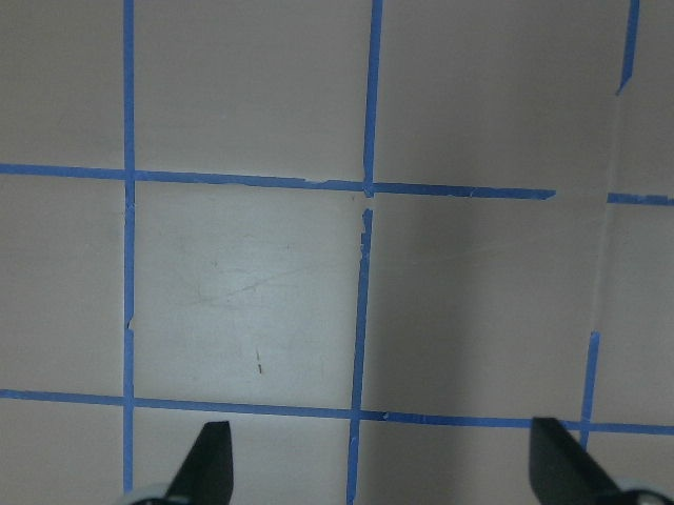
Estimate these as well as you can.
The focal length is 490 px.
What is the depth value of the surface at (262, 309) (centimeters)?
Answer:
~49.8 cm
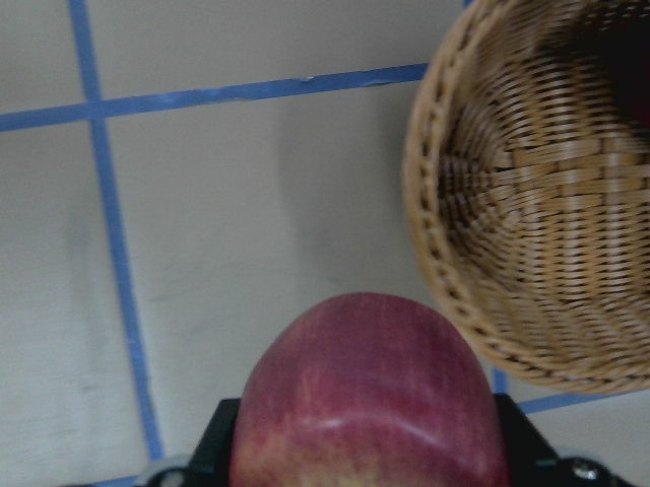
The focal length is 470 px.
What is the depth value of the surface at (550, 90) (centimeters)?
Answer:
~29.8 cm
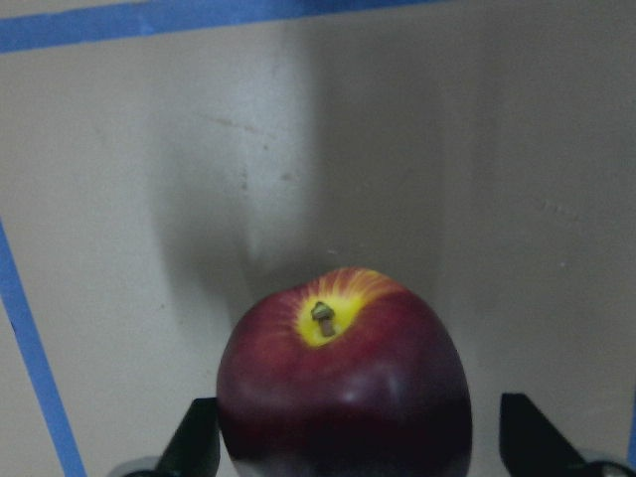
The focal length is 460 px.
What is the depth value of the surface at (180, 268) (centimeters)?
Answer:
~16.6 cm
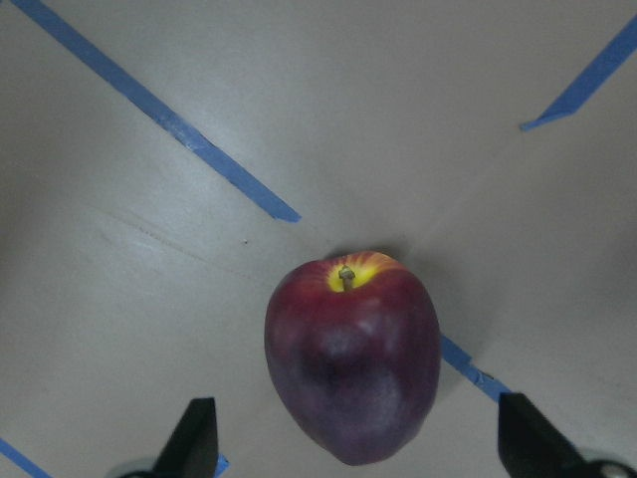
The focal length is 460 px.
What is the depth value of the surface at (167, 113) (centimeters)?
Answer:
~21.9 cm
